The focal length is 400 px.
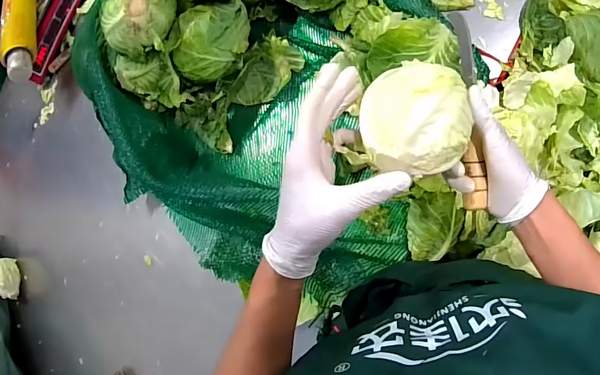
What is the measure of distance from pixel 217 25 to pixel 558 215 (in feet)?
1.724

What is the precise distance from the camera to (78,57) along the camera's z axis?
68.9cm

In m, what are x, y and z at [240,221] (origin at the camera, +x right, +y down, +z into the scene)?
(-0.085, 0.048, 0.567)

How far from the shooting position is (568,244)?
1.009ft

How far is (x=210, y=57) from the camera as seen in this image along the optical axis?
0.607 meters

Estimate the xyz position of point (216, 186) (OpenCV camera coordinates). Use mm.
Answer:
(-111, 1, 529)

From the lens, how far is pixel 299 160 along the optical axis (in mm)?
326

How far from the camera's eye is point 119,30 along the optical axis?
1.784 feet

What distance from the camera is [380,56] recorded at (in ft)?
1.838

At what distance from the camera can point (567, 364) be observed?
20.2 cm

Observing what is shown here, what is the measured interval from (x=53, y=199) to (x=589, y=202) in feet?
3.837

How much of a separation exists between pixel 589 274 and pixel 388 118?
0.241 metres

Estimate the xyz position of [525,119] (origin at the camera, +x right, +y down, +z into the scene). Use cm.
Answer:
(32.8, -9.5, 51.6)

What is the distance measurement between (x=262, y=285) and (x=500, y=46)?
0.501 metres

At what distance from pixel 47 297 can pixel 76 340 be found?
0.149 m

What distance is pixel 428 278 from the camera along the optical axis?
1.465ft

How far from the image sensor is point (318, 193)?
1.042 ft
